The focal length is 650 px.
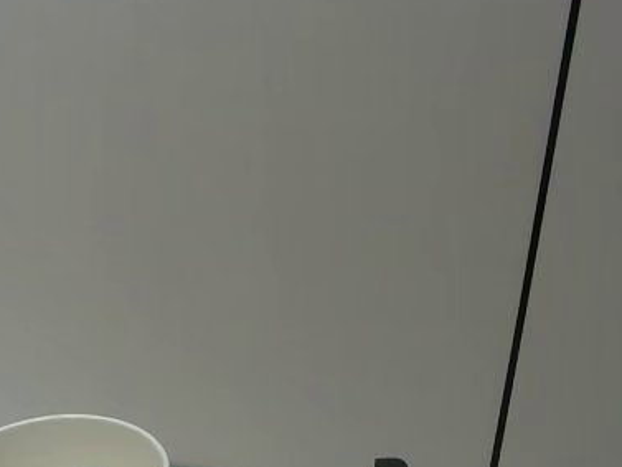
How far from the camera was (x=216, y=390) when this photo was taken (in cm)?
41.2

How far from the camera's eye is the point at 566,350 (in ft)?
1.19

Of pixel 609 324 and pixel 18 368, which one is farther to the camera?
pixel 18 368

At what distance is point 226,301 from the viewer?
1.284ft

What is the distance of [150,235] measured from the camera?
1.271 feet

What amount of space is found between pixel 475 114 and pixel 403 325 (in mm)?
120

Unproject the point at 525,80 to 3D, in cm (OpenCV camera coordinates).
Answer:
(9.9, -7.1, 32.8)

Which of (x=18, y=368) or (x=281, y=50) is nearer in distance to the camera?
(x=281, y=50)

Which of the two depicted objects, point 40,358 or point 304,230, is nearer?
point 304,230

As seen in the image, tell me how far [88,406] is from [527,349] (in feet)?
0.95

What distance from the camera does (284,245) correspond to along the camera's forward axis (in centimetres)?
37.4

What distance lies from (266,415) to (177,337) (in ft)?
0.25

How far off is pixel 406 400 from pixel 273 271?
0.11 meters

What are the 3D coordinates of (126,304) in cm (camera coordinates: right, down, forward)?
(-11.9, 4.6, 40.5)

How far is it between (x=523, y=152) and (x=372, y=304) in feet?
0.36

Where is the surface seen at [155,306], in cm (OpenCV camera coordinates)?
(-9.8, 4.6, 40.2)

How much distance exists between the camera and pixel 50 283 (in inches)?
16.19

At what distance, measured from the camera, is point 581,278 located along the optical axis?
350mm

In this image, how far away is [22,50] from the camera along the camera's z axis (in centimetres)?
36.7

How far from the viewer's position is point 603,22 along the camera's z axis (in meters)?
0.32

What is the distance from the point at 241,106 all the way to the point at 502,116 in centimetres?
13.1
